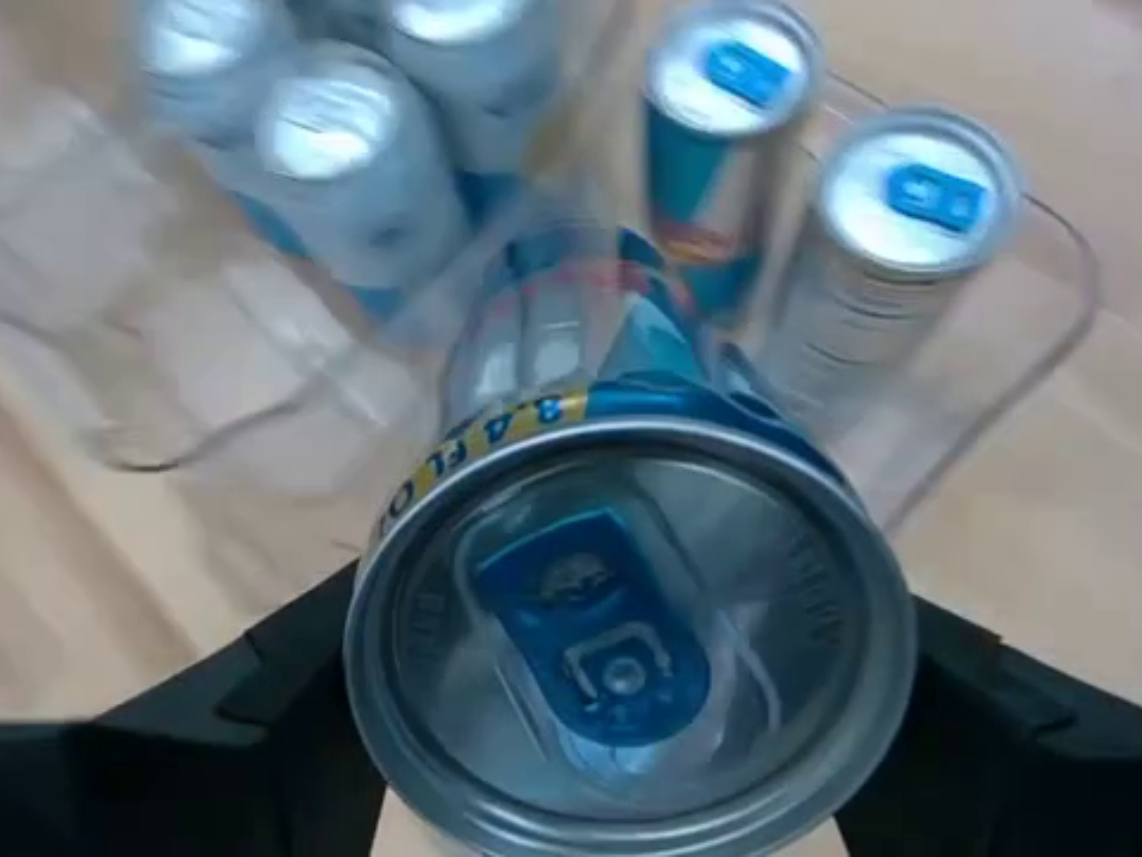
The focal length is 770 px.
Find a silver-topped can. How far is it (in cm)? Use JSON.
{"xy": [910, 224], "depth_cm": 19.7}
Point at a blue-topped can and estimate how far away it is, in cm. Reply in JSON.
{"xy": [634, 646], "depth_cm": 7.5}
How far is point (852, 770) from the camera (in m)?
0.073
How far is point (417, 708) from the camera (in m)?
0.076
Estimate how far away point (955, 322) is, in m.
0.335
